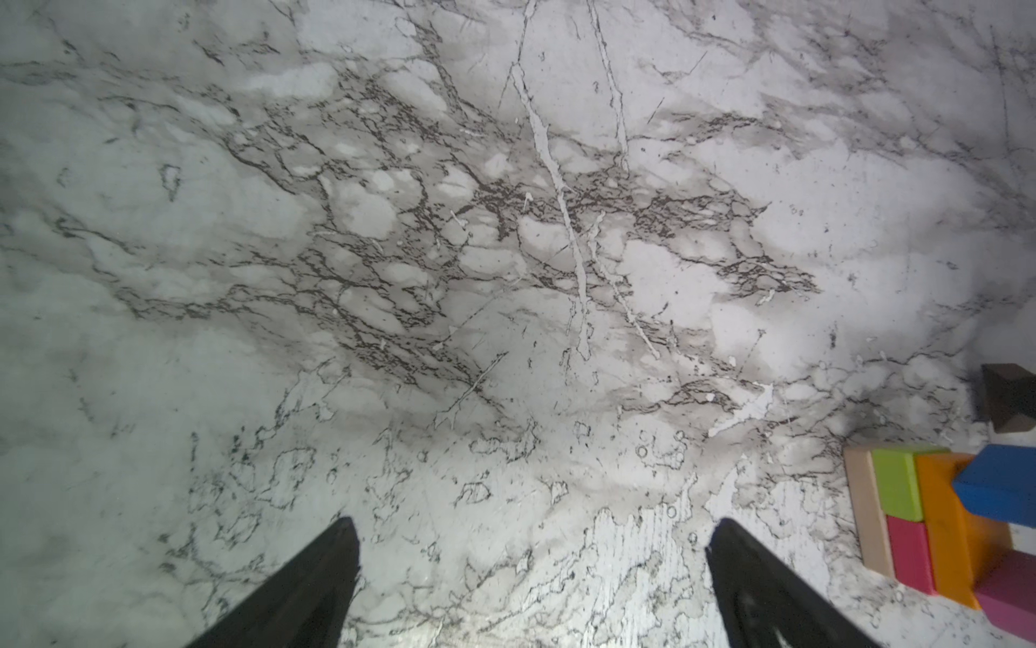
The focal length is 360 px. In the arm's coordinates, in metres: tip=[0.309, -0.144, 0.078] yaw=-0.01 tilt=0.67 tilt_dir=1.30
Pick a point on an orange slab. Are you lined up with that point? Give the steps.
Orange slab: at (958, 559)
Where the gripper would land if lowered vertically: (497, 481)
Gap right in the image ≈ 0.198 m
Gap up in the image ≈ -0.032 m
Image right, in the arm's axes = (cos(yaw), sin(yaw)) = (cos(-0.01), sin(-0.01)) = (1.000, -0.010)
Image up, in the arm's axes = (-sin(yaw), cos(yaw)) = (0.010, 1.000)
Move = gap right · image right + gap up · image up = 0.198 · (1.000, -0.010) + (-0.032) · (0.010, 1.000) = (0.198, -0.034) m
New position = tip + move = (0.309, -0.144) + (0.198, -0.034) = (0.507, -0.178) m
Length of the move = √(0.198² + (-0.034)²) = 0.201 m
Lined up (within 0.02 m)? 0.201 ≥ 0.02, so no
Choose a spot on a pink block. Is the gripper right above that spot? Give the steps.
Pink block: at (908, 534)
Where the gripper would land if lowered vertically: (497, 481)
Gap right in the image ≈ 0.196 m
Gap up in the image ≈ -0.027 m
Image right, in the arm's axes = (cos(yaw), sin(yaw)) = (cos(-0.01), sin(-0.01)) = (1.000, -0.010)
Image up, in the arm's axes = (-sin(yaw), cos(yaw)) = (0.010, 1.000)
Move = gap right · image right + gap up · image up = 0.196 · (1.000, -0.010) + (-0.027) · (0.010, 1.000) = (0.196, -0.029) m
New position = tip + move = (0.309, -0.144) + (0.196, -0.029) = (0.505, -0.173) m
Length of the move = √(0.196² + (-0.029)²) = 0.198 m
Lined up (within 0.02 m)? 0.198 ≥ 0.02, so no
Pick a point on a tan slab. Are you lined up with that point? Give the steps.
Tan slab: at (872, 527)
Where the gripper would land if lowered vertically: (497, 481)
Gap right in the image ≈ 0.196 m
Gap up in the image ≈ -0.029 m
Image right, in the arm's axes = (cos(yaw), sin(yaw)) = (cos(-0.01), sin(-0.01)) = (1.000, -0.010)
Image up, in the arm's axes = (-sin(yaw), cos(yaw)) = (0.010, 1.000)
Move = gap right · image right + gap up · image up = 0.196 · (1.000, -0.010) + (-0.029) · (0.010, 1.000) = (0.196, -0.031) m
New position = tip + move = (0.309, -0.144) + (0.196, -0.031) = (0.505, -0.175) m
Length of the move = √(0.196² + (-0.031)²) = 0.198 m
Lined up (within 0.02 m)? 0.198 ≥ 0.02, so no
